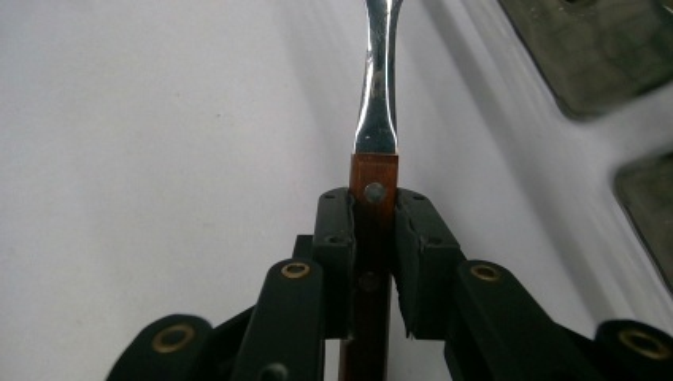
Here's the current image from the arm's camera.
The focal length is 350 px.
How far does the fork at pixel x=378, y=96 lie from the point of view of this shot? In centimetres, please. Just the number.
8.7
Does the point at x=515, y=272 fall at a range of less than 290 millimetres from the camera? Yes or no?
Yes
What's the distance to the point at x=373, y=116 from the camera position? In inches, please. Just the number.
3.5
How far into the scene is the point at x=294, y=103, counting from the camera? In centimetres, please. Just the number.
14.9
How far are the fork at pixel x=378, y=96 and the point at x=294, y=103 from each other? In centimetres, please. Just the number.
6.9
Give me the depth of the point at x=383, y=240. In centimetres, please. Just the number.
9.0
